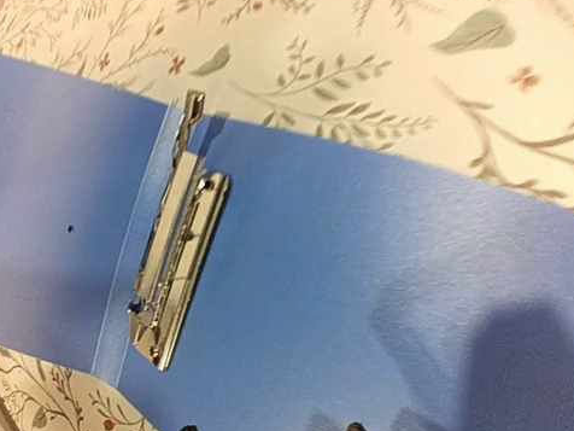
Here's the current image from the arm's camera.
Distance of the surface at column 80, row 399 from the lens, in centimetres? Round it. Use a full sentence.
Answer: The camera sees the surface at column 80, row 399 at a depth of 22 centimetres.
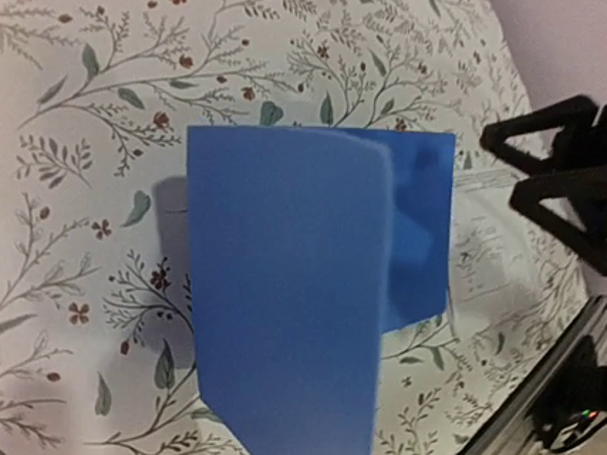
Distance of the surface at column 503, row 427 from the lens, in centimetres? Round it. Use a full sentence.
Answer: The camera sees the surface at column 503, row 427 at a depth of 48 centimetres.
